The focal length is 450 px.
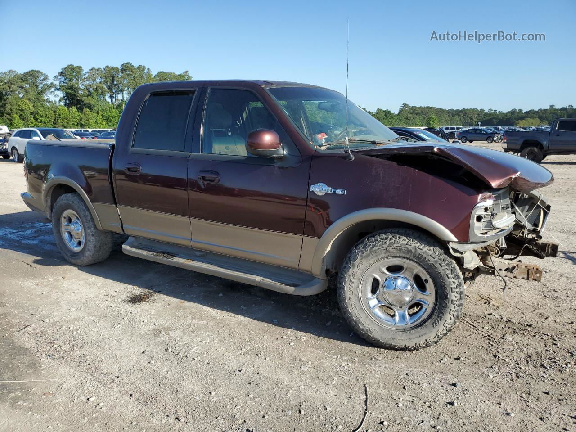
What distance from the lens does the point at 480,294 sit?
4.50m

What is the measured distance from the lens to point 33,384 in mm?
3043

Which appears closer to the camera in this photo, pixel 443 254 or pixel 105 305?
pixel 443 254

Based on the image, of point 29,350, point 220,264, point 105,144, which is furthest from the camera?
point 105,144

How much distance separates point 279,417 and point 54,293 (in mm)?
3103

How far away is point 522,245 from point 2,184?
13.8 meters

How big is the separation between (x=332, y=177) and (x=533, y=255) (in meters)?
1.93

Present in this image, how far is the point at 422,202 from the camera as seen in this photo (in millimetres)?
3213

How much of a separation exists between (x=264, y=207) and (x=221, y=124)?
0.98m

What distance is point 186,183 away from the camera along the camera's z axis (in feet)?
13.9

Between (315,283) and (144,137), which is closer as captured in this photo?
(315,283)

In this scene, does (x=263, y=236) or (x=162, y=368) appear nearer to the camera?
(x=162, y=368)

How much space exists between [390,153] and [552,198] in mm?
8268

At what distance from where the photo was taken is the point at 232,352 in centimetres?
346

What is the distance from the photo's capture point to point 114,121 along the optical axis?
60.6 m

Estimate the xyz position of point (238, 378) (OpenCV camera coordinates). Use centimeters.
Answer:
(-34, 112, 310)

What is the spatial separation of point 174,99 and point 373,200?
2.45m

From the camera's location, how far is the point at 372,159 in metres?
3.39

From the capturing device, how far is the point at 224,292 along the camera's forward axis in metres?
4.67

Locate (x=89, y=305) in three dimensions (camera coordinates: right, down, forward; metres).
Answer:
(-1.91, 0.87, 4.35)

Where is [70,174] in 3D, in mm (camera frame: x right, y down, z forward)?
(-2553, -489, 5305)

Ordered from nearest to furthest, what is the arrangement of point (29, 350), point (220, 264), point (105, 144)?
point (29, 350) → point (220, 264) → point (105, 144)

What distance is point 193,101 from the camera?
4.42 m
